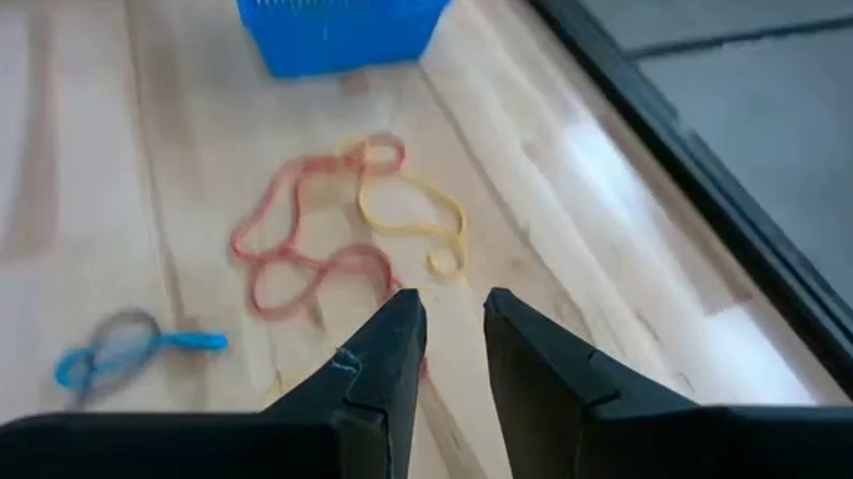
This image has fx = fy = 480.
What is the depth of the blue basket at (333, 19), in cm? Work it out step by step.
Real span ~ 13.9 cm
Edges: (243, 22), (435, 22)
Apparent span = 435 - 243 = 192 px
Depth = focal length * real span / apparent span = 480 * 13.9 / 192 = 34.8 cm
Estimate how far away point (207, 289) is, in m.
0.273
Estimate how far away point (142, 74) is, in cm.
35.8
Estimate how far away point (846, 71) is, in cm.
192.6
